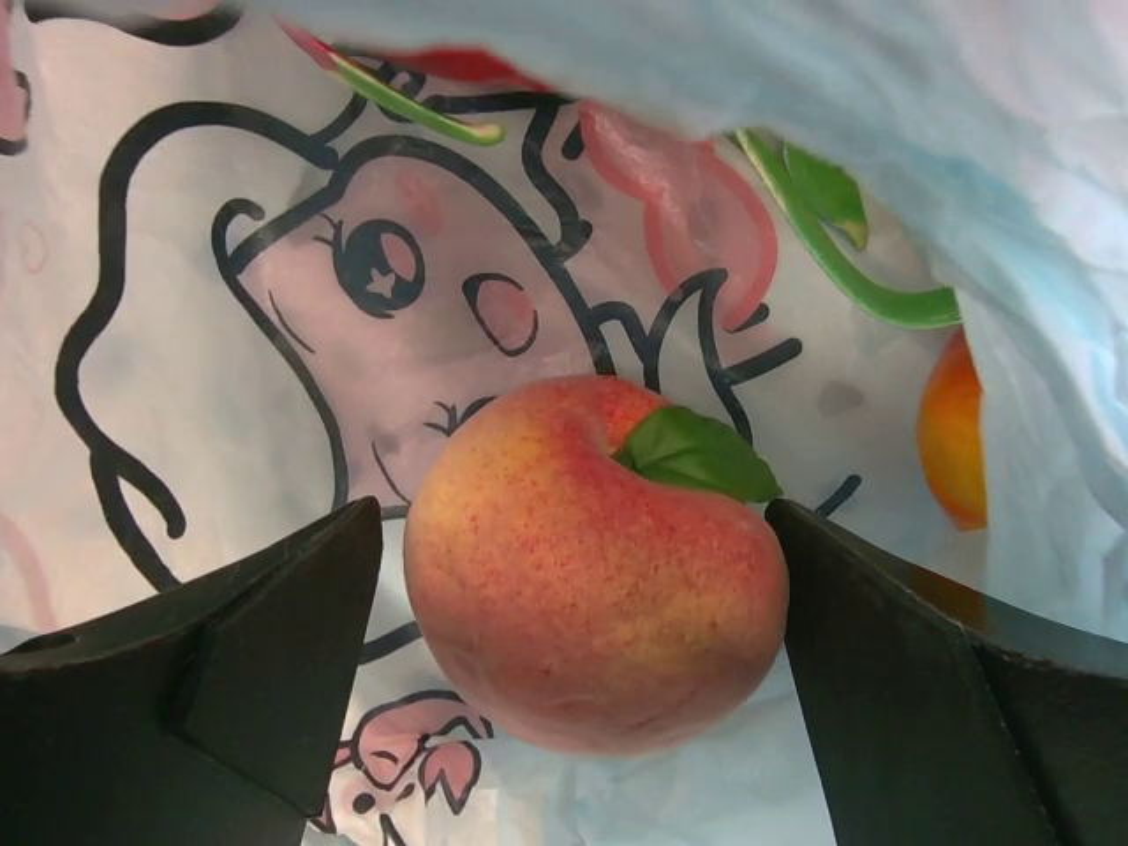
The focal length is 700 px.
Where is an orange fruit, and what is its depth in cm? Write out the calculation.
Location: (952, 441)
Edge pixels: (947, 343), (953, 522)
Apparent size = √((953 - 947)² + (522 - 343)²) = 179 px
True size ≈ 4.3 cm
Distance = focal length × true size / apparent size = 700 × 4.3 / 179 = 16.8 cm
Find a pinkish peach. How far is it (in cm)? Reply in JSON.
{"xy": [589, 564], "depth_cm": 11.1}
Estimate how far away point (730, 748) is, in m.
0.189
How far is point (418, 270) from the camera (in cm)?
16.6
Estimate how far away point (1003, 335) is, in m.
0.150
